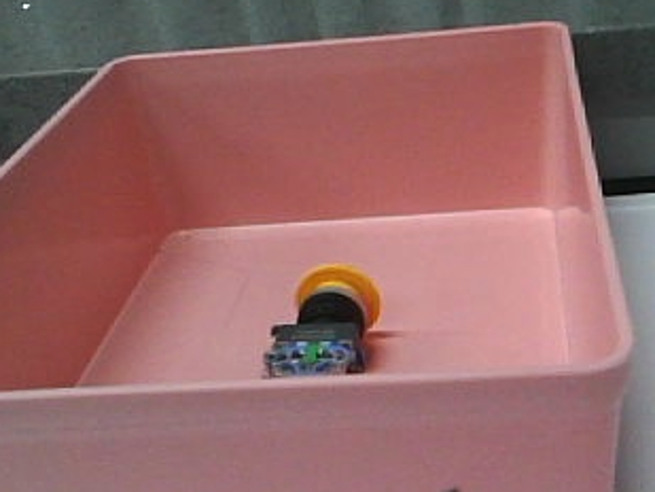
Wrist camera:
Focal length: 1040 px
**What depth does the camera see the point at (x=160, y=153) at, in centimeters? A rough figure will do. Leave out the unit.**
59

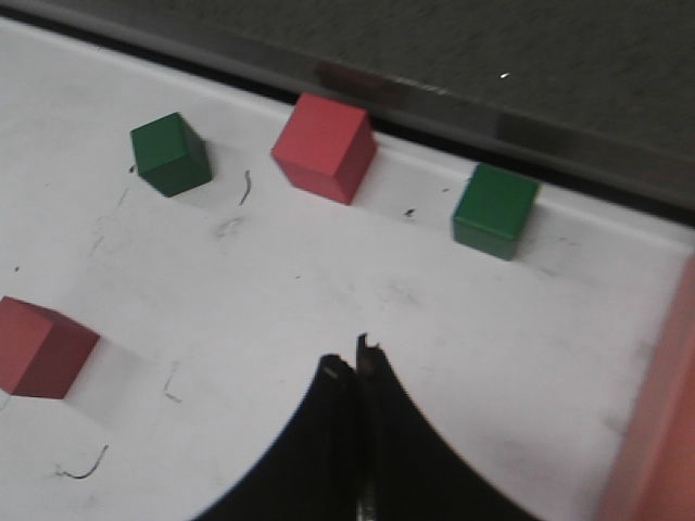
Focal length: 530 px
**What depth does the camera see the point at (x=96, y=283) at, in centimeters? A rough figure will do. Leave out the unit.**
49

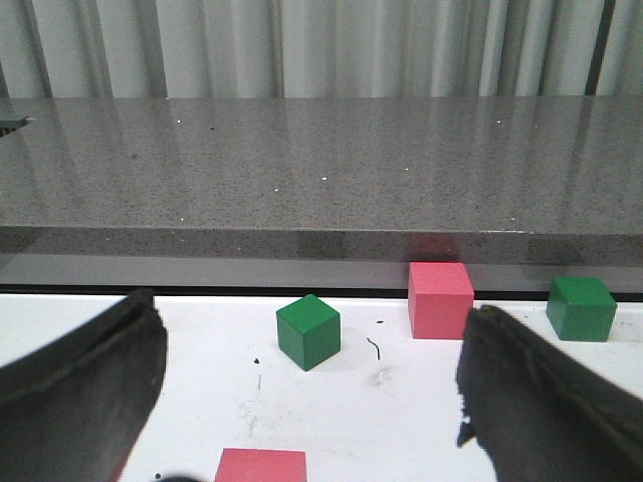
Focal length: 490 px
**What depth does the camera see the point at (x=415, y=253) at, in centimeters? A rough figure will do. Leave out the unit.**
57

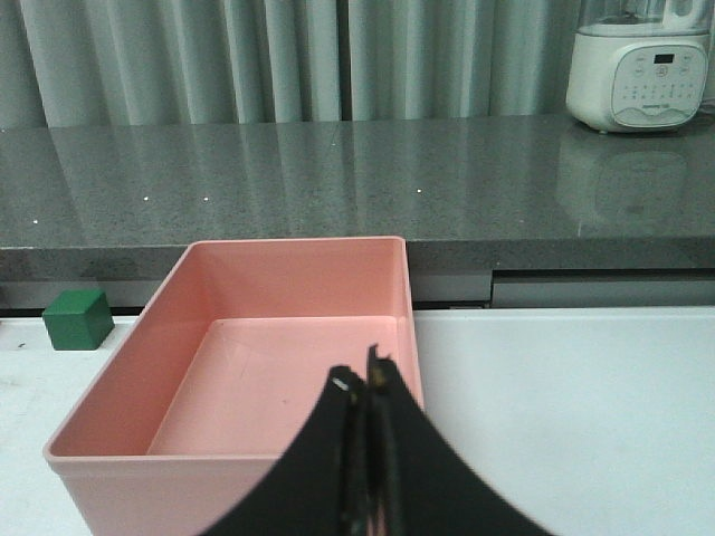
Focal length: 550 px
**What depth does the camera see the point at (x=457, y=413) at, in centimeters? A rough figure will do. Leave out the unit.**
50

